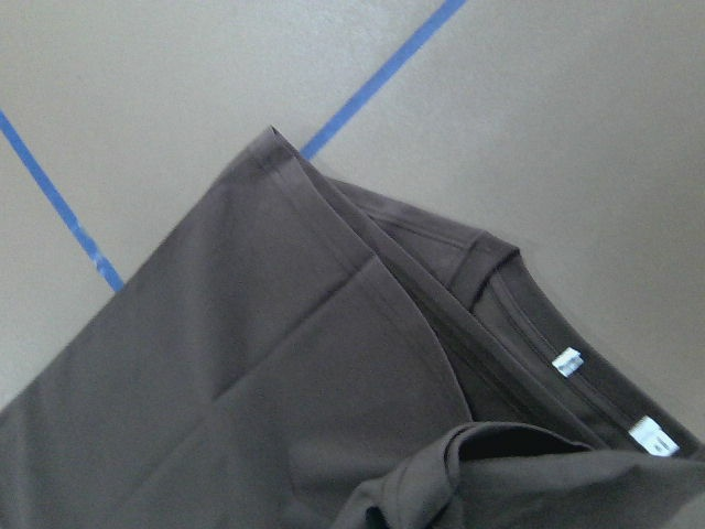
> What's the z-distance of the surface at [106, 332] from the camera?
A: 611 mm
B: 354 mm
B
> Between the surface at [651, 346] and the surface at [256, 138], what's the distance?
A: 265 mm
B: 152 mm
A
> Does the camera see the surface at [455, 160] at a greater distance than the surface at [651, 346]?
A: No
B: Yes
B
